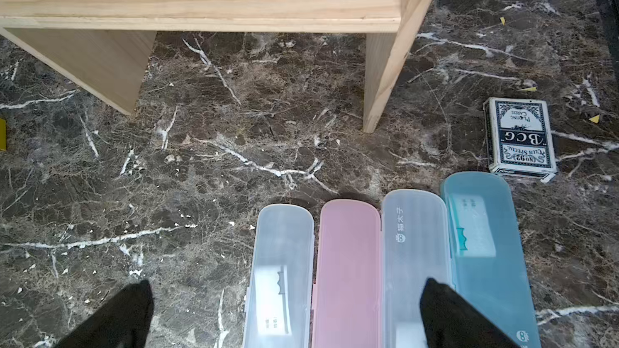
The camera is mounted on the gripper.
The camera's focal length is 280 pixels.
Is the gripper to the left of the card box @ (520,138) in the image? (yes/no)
yes
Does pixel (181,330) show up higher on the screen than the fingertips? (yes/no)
No.
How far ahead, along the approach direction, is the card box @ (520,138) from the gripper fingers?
Around 25.3cm forward.
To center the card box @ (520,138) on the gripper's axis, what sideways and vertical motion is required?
It's 29.7cm right and 7.1cm down in the gripper's frame.
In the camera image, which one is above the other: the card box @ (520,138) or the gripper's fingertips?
In the camera image, the card box @ (520,138) is above the gripper's fingertips.
